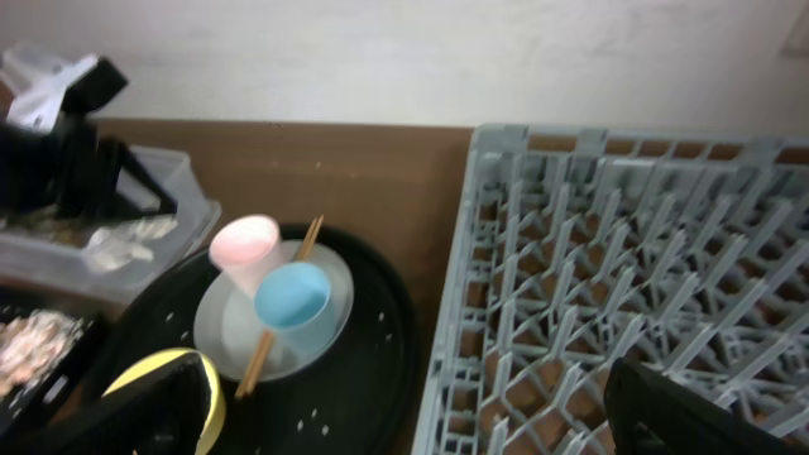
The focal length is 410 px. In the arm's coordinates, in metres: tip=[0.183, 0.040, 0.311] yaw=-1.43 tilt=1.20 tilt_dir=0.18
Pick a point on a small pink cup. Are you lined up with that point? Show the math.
Small pink cup: at (245, 253)
Going straight down, the gripper lands: below the image
Error right in the image ≈ -0.198 m
Error up in the image ≈ 0.250 m
Image right, in the arm's axes = (cos(yaw), sin(yaw)) = (cos(-1.43), sin(-1.43)) = (0.140, -0.990)
Image up, in the arm's axes = (-sin(yaw), cos(yaw)) = (0.990, 0.140)
Move = error right × image right + error up × image up = -0.198 × (0.140, -0.990) + 0.250 × (0.990, 0.140) = (0.220, 0.231) m
New position = tip + move = (0.183, 0.040) + (0.220, 0.231) = (0.403, 0.271) m
Length of the move = √(0.220² + 0.231²) = 0.319 m
Lined up (within 0.02 m)? 0.319 ≥ 0.02, so no
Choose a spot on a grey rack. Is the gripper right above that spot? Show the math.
Grey rack: at (645, 283)
Going straight down, the gripper lands: below the image
Error right in the image ≈ 0.237 m
Error up in the image ≈ 0.227 m
Image right, in the arm's axes = (cos(yaw), sin(yaw)) = (cos(-1.43), sin(-1.43)) = (0.140, -0.990)
Image up, in the arm's axes = (-sin(yaw), cos(yaw)) = (0.990, 0.140)
Move = error right × image right + error up × image up = 0.237 × (0.140, -0.990) + 0.227 × (0.990, 0.140) = (0.258, -0.203) m
New position = tip + move = (0.183, 0.040) + (0.258, -0.203) = (0.441, -0.163) m
Length of the move = √(0.258² + (-0.203)²) = 0.328 m
Lined up (within 0.02 m)? 0.328 ≥ 0.02, so no
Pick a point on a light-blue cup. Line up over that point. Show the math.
Light-blue cup: at (293, 303)
Going straight down, the gripper lands: below the image
Error right in the image ≈ -0.145 m
Error up in the image ≈ 0.204 m
Image right, in the arm's axes = (cos(yaw), sin(yaw)) = (cos(-1.43), sin(-1.43)) = (0.140, -0.990)
Image up, in the arm's axes = (-sin(yaw), cos(yaw)) = (0.990, 0.140)
Move = error right × image right + error up × image up = -0.145 × (0.140, -0.990) + 0.204 × (0.990, 0.140) = (0.182, 0.172) m
New position = tip + move = (0.183, 0.040) + (0.182, 0.172) = (0.365, 0.212) m
Length of the move = √(0.182² + 0.172²) = 0.250 m
Lined up before moving (within 0.02 m)? 0.250 ≥ 0.02, so no
